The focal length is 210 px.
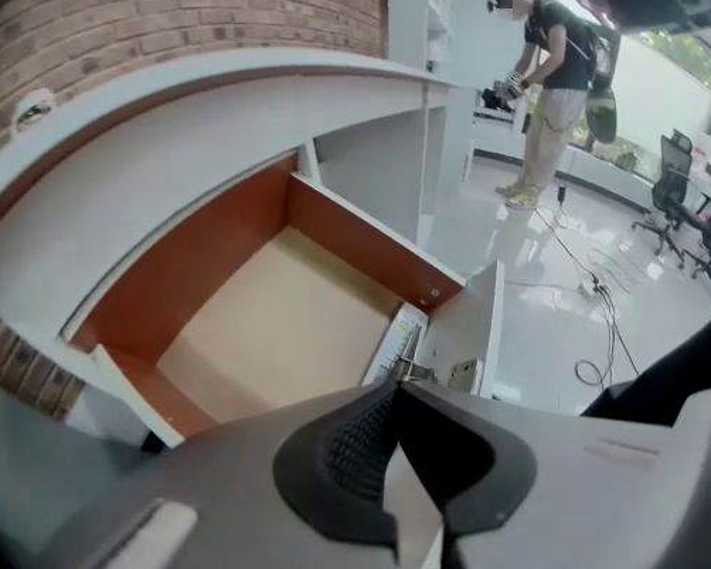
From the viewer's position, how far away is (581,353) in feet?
1.607

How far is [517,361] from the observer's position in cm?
54.6

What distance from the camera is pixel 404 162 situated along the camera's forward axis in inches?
25.26

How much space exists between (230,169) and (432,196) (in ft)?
3.359

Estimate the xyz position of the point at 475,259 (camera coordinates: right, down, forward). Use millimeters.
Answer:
(560, -119, 904)

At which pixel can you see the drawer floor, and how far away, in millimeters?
(272,327), 281 millimeters

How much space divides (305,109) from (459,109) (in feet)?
4.210

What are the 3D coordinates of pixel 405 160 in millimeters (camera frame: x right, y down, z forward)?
(154, -413, 636)

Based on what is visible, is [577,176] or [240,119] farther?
[577,176]

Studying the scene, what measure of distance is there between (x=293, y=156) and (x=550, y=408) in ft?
2.803

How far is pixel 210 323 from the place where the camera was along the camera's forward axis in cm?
25.9

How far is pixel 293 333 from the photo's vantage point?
0.285 metres

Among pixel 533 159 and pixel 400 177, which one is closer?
pixel 400 177

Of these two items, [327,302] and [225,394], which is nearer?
[225,394]

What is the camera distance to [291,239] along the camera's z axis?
13.76 inches

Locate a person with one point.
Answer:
[548,79]

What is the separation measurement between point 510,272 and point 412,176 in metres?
0.620

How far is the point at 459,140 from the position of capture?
1064 mm

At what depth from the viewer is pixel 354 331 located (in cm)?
30.0
